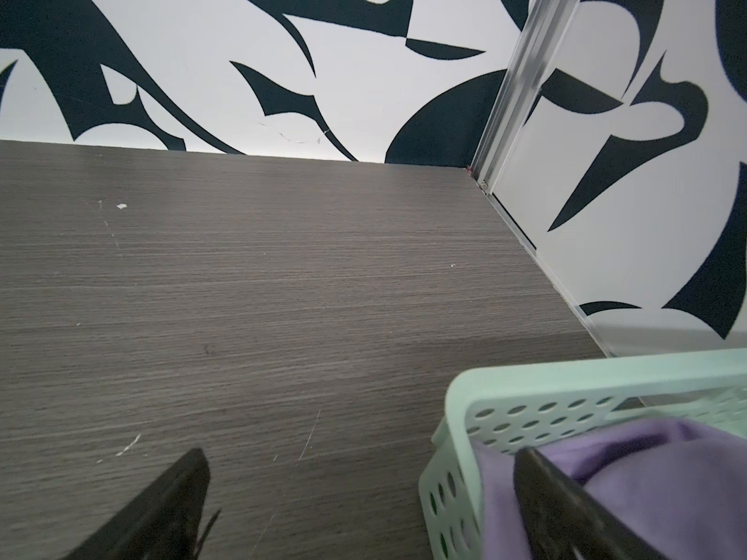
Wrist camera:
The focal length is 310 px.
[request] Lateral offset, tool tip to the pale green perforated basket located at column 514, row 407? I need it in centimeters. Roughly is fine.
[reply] 7 right
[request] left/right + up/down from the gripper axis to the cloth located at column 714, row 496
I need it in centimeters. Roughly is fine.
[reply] 13 right; 3 down
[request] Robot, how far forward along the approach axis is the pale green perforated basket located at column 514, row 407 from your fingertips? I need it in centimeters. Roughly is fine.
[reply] 3
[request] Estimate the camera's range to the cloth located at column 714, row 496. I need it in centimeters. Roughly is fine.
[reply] 11
